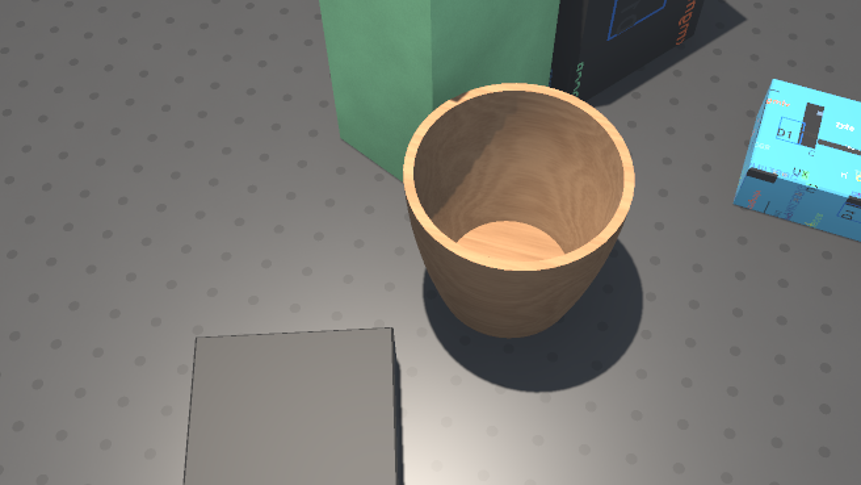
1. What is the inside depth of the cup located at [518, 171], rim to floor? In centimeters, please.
7.1 centimetres
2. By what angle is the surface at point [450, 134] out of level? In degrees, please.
86 deg
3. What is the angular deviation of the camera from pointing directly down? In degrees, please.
32 deg
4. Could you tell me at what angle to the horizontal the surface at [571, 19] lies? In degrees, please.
90 deg
